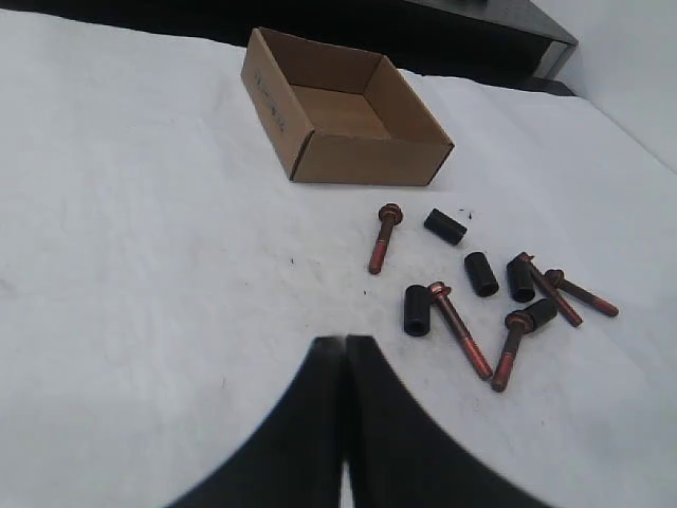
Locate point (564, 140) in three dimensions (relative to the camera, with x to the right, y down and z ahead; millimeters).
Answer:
(301, -122, 703)

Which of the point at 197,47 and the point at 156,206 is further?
the point at 197,47

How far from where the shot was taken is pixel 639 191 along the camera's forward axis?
67.7 centimetres

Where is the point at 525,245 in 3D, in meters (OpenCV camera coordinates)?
(0.170, 0.012, 0.480)

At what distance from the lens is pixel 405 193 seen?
46.7 centimetres

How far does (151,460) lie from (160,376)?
0.041 meters

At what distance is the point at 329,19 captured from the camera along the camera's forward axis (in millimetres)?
667

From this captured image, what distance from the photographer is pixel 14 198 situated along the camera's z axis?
0.303 metres

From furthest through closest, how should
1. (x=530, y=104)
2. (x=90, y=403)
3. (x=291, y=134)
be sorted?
1. (x=530, y=104)
2. (x=291, y=134)
3. (x=90, y=403)

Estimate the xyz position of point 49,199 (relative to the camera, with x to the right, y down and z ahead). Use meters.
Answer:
(-0.171, -0.019, 0.311)

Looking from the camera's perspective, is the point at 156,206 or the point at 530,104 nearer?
the point at 156,206

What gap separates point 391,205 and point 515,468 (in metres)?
0.205

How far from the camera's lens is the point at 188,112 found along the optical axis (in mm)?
425

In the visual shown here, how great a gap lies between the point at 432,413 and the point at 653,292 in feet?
1.052

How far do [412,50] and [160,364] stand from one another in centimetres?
60.1

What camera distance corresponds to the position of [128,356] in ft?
0.861

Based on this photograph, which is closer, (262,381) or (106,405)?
(106,405)

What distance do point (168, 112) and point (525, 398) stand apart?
33.5 centimetres

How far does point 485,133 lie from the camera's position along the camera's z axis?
0.622 m

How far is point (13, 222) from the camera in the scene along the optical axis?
0.291 metres

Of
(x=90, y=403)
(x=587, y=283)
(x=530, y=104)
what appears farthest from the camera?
(x=530, y=104)

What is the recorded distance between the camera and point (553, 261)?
479mm

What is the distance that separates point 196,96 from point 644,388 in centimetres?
42.6
